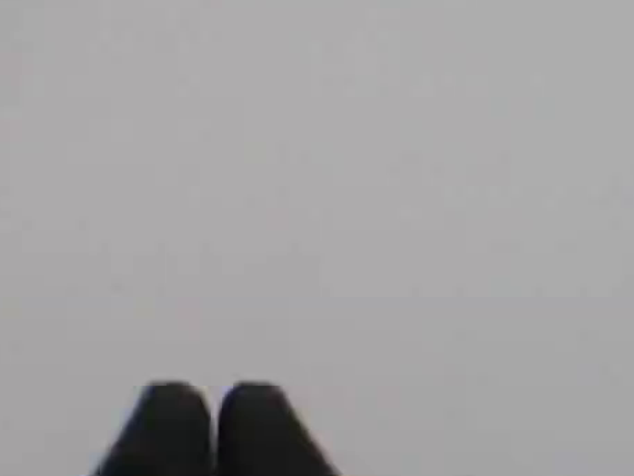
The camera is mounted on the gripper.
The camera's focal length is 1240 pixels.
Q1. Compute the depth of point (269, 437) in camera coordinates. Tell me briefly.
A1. About 104 millimeters.

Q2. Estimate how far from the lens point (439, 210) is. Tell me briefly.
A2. 469 millimeters, roughly.

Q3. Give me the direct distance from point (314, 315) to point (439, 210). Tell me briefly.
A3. That's roughly 80 millimeters.

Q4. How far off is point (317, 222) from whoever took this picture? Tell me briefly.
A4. Roughly 462 millimeters.

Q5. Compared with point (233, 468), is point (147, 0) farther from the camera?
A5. yes

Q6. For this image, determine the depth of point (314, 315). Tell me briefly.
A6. 416 millimeters or so.

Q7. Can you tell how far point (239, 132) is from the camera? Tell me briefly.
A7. About 515 millimeters.

